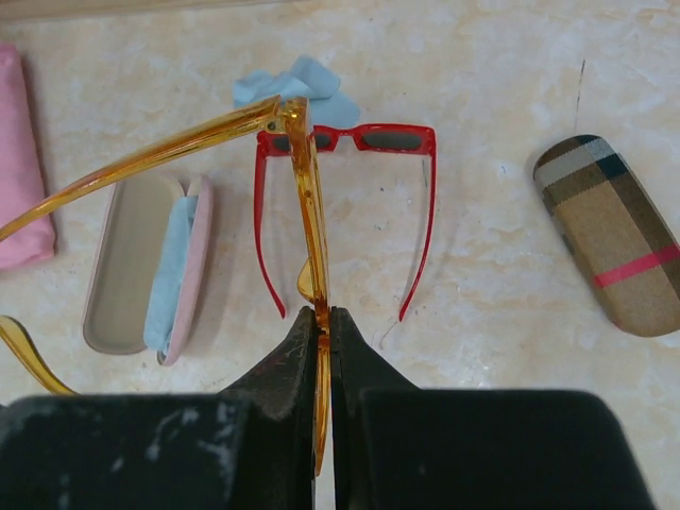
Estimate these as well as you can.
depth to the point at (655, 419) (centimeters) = 30.8
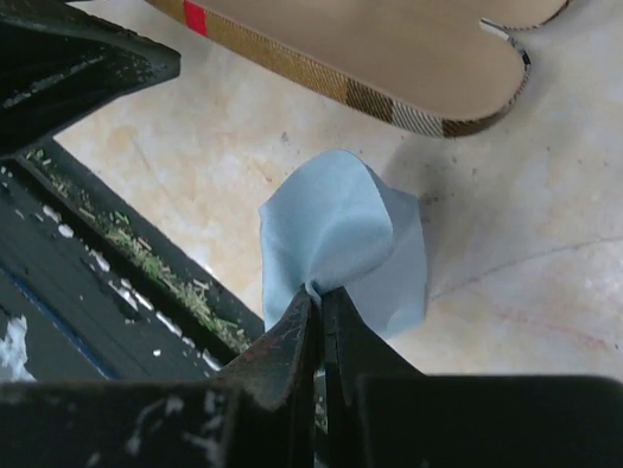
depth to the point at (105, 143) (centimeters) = 26.6
